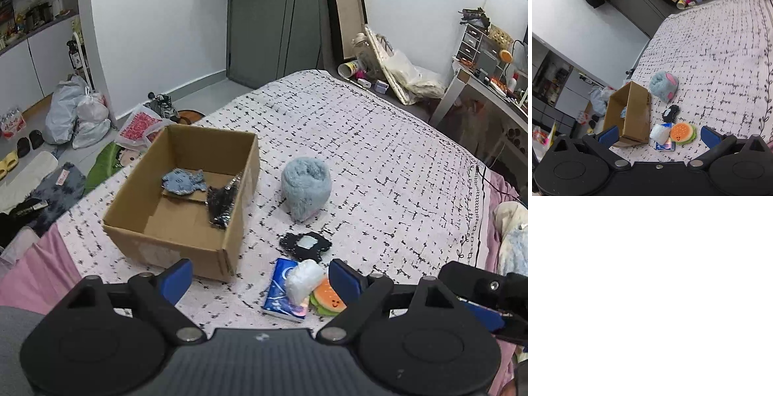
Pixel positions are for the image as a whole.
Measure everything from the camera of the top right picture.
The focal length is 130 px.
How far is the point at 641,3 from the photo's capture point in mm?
1148

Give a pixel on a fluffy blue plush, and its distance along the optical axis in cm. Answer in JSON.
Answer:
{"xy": [663, 87], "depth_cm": 35.6}

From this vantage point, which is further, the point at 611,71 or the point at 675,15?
the point at 611,71

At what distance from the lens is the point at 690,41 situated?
0.440 m

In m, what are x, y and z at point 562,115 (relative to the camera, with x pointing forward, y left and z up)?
(2.391, 2.083, -0.415)

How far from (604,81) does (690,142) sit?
1.373 m

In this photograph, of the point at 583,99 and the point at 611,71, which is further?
the point at 583,99

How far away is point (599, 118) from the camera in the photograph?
180.3 centimetres

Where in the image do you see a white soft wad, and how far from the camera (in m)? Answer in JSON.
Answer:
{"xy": [660, 133], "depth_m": 0.277}

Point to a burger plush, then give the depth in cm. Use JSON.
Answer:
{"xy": [682, 132], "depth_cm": 26.2}

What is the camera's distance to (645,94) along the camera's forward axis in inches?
17.10

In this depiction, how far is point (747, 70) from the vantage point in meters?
0.225

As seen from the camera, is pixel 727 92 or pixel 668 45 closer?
pixel 727 92

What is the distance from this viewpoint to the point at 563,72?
2145 mm

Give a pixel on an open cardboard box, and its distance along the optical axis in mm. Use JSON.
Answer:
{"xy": [633, 112], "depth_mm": 367}

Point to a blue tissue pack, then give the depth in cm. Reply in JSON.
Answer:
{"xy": [666, 145], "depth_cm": 29.1}

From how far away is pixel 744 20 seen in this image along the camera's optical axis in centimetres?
27.4

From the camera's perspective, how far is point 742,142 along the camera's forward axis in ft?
0.228

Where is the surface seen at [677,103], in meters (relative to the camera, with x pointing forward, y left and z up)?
(0.357, -0.071, -0.015)

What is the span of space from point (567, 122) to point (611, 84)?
1940 millimetres

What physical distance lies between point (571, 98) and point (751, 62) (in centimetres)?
264.1

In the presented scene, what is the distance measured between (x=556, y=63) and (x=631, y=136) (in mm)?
2862
